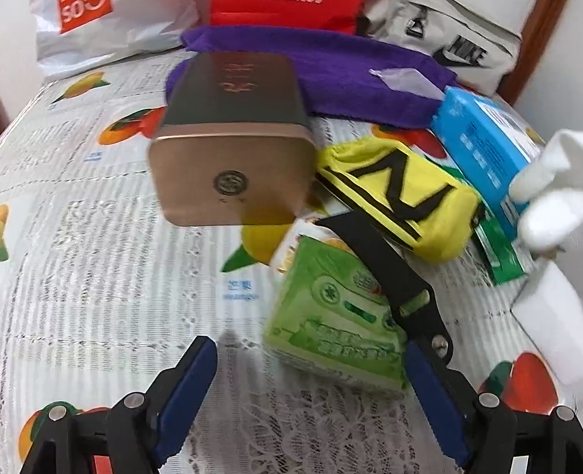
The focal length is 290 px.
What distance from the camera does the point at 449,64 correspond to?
15.73 inches

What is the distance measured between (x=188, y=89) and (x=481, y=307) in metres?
0.22

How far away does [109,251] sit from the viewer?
0.15 m

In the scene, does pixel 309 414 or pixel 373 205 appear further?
pixel 373 205

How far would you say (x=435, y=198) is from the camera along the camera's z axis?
0.16 metres

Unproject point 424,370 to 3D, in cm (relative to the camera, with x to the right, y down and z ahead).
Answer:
(4.6, 4.6, 8.7)

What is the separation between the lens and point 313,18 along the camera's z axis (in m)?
0.36

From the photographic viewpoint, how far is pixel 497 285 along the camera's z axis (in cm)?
16.8

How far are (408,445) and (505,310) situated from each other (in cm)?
11.7

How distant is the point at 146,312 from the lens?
130 millimetres

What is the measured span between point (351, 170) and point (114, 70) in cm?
34.8

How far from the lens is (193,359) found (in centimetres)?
9.4

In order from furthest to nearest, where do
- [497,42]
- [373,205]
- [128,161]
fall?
1. [497,42]
2. [128,161]
3. [373,205]

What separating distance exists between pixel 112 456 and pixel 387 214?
15.9 cm

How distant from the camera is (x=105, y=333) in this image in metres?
0.12

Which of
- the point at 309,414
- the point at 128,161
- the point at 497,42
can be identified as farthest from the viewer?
the point at 497,42

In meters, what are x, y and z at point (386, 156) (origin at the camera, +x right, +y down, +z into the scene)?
(0.065, -0.058, 0.193)

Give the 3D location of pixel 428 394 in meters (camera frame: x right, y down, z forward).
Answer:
(0.045, 0.052, 0.079)

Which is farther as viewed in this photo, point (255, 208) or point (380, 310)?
point (255, 208)

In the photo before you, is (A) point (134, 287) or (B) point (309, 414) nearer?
(B) point (309, 414)

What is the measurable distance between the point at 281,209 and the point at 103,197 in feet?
0.40

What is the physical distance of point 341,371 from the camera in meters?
0.10

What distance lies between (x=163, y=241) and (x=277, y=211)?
0.07 metres
